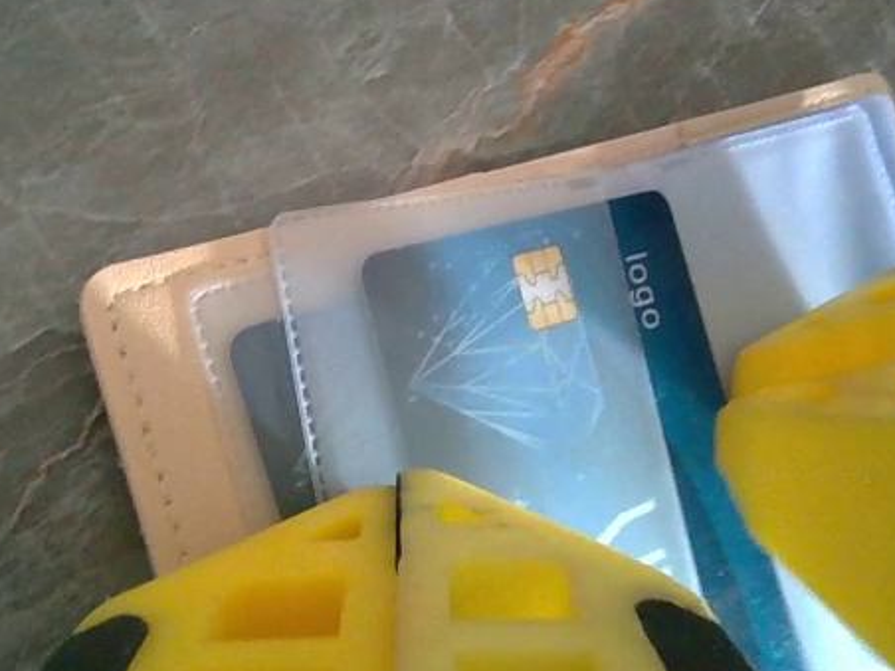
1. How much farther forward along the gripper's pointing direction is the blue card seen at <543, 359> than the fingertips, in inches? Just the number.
0.9
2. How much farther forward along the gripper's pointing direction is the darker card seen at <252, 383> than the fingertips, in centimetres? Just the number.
1.0
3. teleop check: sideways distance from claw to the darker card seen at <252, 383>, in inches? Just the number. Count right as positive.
-0.8
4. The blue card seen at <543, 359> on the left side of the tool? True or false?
false
